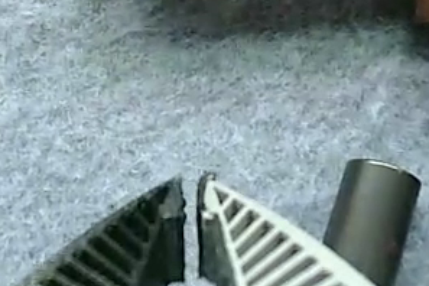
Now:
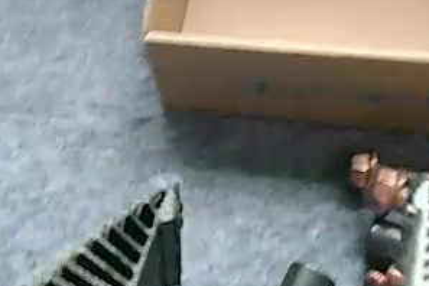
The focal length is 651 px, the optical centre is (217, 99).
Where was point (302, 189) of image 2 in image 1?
[348, 44]
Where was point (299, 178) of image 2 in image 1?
[342, 27]
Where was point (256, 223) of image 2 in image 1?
[287, 110]
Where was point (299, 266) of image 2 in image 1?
[360, 164]
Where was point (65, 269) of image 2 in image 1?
on the gripper
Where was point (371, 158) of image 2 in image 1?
out of view
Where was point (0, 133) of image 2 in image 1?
out of view
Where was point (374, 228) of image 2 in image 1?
out of view
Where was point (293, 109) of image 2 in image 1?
out of view
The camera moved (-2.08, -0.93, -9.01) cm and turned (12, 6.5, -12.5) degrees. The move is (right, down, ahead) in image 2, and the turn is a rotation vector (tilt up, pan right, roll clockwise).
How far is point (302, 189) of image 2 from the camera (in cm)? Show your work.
Match in image 1: (348, 44)
Lens distortion: small
Corrected for the turn = (348, 44) rotated by (-12, -6.5, 12.5) degrees = (267, 201)
Parallax in x = 267 − 302 = -35 px
Pixels from centre = 267 − 217 = 50 px
Depth = (focal length × move right − pixels from centre × move ahead) / parallax = (651 × (-2.08) − 50 × (-9.01)) / (-35) = (-1354.08 − (-450.5)) / (-35) = -903.58 / (-35) = 25.8 cm
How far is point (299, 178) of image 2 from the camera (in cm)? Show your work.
Match in image 1: (342, 27)
Lens distortion: small
Corrected for the turn = (342, 27) rotated by (-12, -6.5, 12.5) degrees = (265, 183)
Parallax in x = 265 − 299 = -34 px
Pixels from centre = 265 − 217 = 48 px
Depth = (focal length × move right − pixels from centre × move ahead) / parallax = (651 × (-2.08) − 48 × (-9.01)) / (-34) = (-1354.08 − (-432.48)) / (-34) = -921.6 / (-34) = 27.1 cm
